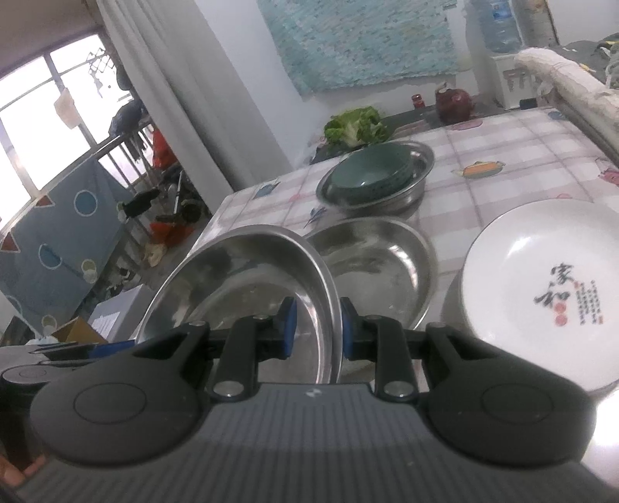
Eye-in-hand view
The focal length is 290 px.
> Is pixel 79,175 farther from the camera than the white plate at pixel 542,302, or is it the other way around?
pixel 79,175
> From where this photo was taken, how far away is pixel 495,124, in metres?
0.420
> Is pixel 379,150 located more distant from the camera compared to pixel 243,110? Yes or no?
no
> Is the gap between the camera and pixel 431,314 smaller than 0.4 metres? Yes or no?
yes
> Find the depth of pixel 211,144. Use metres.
1.696
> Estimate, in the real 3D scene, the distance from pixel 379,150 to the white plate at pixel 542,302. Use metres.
0.299
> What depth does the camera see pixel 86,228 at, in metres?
1.828
